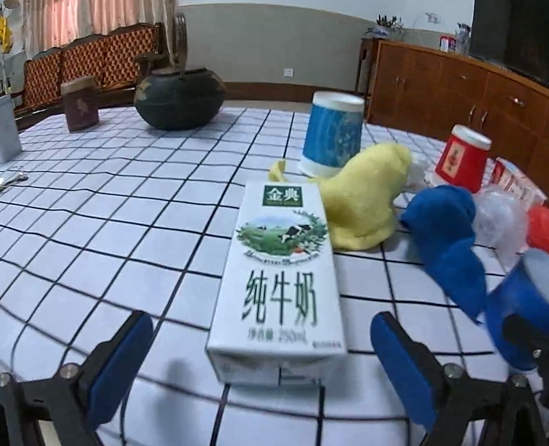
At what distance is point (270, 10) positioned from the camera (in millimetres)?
1881

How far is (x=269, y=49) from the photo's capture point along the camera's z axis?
6.973 feet

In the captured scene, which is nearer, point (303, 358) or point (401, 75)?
point (303, 358)

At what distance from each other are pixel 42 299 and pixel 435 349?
0.255m

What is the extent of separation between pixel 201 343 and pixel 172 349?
1.6 centimetres

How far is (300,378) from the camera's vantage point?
102 mm

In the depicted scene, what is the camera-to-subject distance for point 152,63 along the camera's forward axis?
1.808 metres

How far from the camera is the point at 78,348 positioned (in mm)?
109

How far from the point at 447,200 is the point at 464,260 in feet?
0.149

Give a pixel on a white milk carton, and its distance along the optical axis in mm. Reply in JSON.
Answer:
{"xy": [278, 285], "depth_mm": 114}

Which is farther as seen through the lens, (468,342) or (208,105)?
(208,105)

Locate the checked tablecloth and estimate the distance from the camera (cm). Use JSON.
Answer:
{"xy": [89, 218], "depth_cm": 20.1}

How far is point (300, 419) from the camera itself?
0.099 metres

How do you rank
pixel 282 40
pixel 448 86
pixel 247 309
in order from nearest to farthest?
pixel 247 309 < pixel 448 86 < pixel 282 40

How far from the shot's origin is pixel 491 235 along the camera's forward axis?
0.198 meters

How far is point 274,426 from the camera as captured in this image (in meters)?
0.096

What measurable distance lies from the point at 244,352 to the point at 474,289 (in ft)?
0.562

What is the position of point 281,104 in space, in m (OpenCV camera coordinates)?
(0.076, -1.100, 2.365)

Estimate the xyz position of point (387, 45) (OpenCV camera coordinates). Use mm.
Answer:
(881, -1372, 1635)
